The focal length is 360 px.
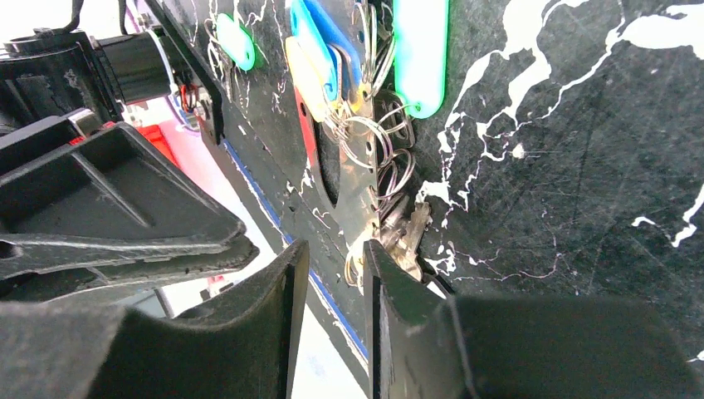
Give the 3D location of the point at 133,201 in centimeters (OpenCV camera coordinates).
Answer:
(-8.9, -0.1, 14.5)

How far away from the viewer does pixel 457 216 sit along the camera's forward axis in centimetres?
13.9

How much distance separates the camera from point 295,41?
0.156 meters

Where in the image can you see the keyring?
[359, 195]

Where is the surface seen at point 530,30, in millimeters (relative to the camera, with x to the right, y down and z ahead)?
(46, -44, 91)

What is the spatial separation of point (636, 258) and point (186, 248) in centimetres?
14.2

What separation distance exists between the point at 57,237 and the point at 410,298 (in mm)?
127

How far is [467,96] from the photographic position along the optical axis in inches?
4.48

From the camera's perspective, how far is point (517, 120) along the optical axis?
104mm

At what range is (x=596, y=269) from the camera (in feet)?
0.336

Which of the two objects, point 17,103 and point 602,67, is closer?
point 602,67

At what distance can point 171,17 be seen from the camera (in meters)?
0.333

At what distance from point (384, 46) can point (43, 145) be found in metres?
0.149

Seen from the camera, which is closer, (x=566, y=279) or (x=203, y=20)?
(x=566, y=279)

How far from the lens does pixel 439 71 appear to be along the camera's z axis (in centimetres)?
11.5

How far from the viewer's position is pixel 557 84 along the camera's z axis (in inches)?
3.59

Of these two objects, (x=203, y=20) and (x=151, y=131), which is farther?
(x=151, y=131)

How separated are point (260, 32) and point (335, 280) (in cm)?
17.2
